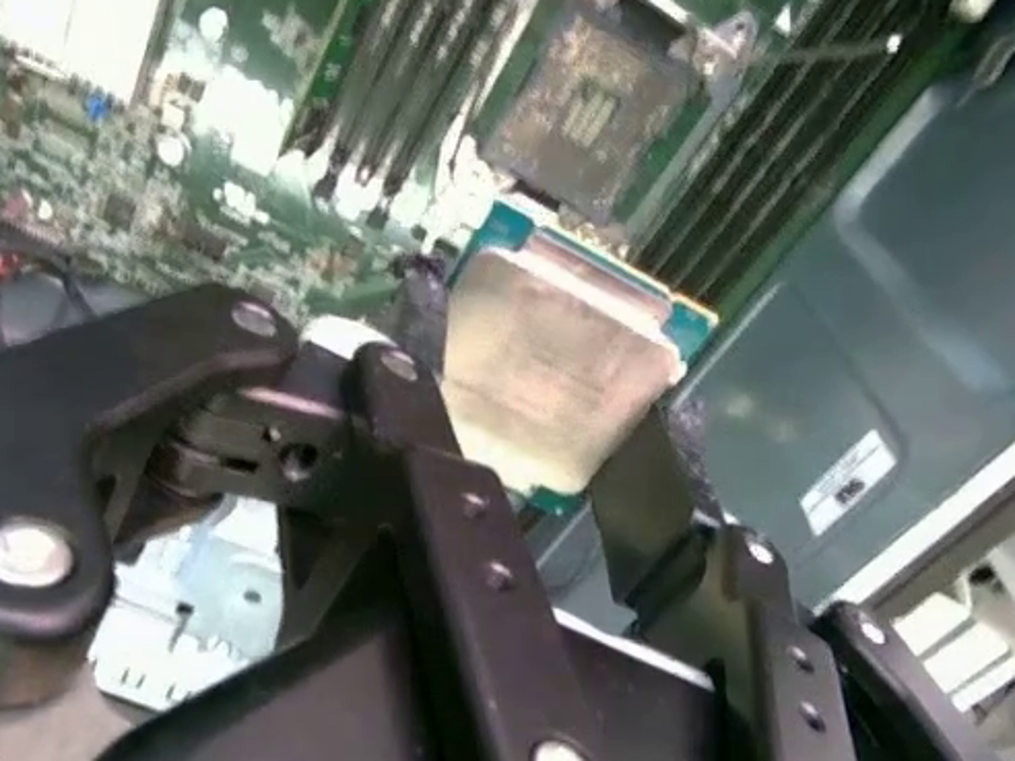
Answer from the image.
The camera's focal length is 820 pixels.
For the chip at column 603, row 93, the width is 5 cm.
